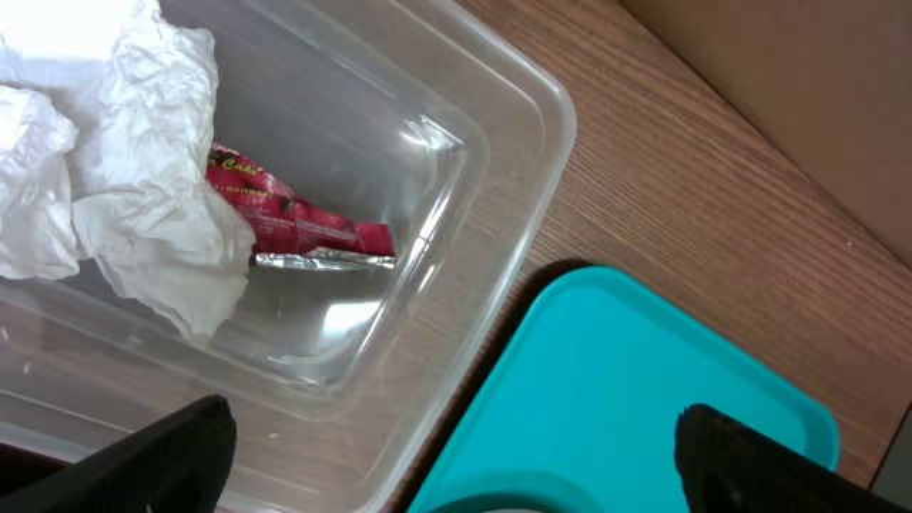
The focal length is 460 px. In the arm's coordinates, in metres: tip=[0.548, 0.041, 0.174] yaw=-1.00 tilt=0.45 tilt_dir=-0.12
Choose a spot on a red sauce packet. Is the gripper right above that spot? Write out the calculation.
Red sauce packet: at (292, 220)
Spot straight below the gripper: (364, 283)
Error right in the picture ≈ -0.036 m
Error up in the picture ≈ 0.036 m
Picture right, in the arm's axes = (cos(yaw), sin(yaw)) = (cos(-1.00), sin(-1.00)) = (0.540, -0.841)
Picture up, in the arm's axes = (-sin(yaw), cos(yaw)) = (0.841, 0.540)
Move = error right × picture right + error up × picture up = -0.036 × (0.540, -0.841) + 0.036 × (0.841, 0.540) = (0.011, 0.050) m
Goal = tip + move = (0.548, 0.041) + (0.011, 0.050) = (0.559, 0.091) m
Distance to move = √(0.011² + 0.050²) = 0.051 m
Lined up (within 0.02 m)? 0.051 ≥ 0.02, so no
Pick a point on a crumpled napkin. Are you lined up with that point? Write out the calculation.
Crumpled napkin: at (136, 171)
Spot straight below the gripper: (364, 283)
Error right in the picture ≈ -0.097 m
Error up in the picture ≈ 0.058 m
Picture right, in the arm's axes = (cos(yaw), sin(yaw)) = (cos(-1.00), sin(-1.00)) = (0.540, -0.841)
Picture up, in the arm's axes = (-sin(yaw), cos(yaw)) = (0.841, 0.540)
Move = error right × picture right + error up × picture up = -0.097 × (0.540, -0.841) + 0.058 × (0.841, 0.540) = (-0.004, 0.113) m
Goal = tip + move = (0.548, 0.041) + (-0.004, 0.113) = (0.544, 0.154) m
Distance to move = √((-0.004)² + 0.113²) = 0.113 m
Lined up (within 0.02 m)? 0.113 ≥ 0.02, so no
